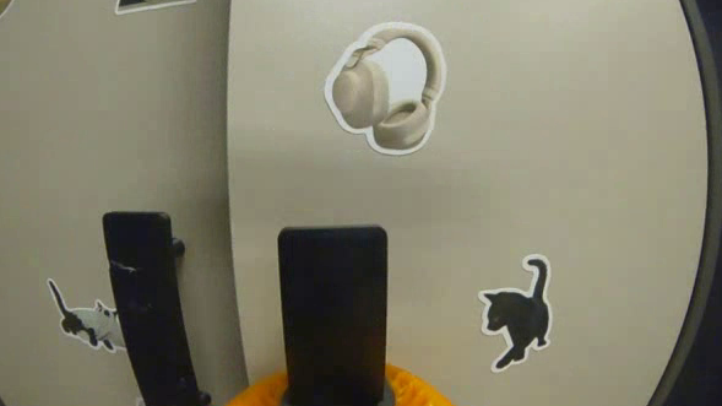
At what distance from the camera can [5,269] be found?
191mm

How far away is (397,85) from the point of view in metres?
0.151

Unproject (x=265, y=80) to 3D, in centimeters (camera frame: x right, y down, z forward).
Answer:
(-3.8, -5.6, 14.6)

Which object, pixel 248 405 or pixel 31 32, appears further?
pixel 31 32

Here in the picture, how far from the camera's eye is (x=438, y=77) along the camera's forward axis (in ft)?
0.497

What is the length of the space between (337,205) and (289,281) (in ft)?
0.161

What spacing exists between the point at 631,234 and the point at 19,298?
1.268ft

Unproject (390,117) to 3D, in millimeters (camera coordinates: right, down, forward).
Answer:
(12, -39, 152)

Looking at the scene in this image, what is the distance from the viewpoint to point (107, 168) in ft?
0.618

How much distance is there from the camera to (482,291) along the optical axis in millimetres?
163

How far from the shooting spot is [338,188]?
6.04 inches

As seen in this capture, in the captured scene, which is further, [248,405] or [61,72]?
[61,72]

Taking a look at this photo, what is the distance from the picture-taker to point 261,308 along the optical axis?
155 mm

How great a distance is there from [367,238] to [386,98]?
0.229 feet

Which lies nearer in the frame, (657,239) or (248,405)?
(248,405)

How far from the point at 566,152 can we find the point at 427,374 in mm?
132

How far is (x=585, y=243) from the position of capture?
16.4cm

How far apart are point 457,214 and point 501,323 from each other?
0.207 ft

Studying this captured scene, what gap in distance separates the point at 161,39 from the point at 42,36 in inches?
4.39

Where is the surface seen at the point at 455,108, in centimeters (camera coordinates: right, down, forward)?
(3.9, -4.3, 15.4)

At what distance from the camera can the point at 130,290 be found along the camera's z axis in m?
0.146
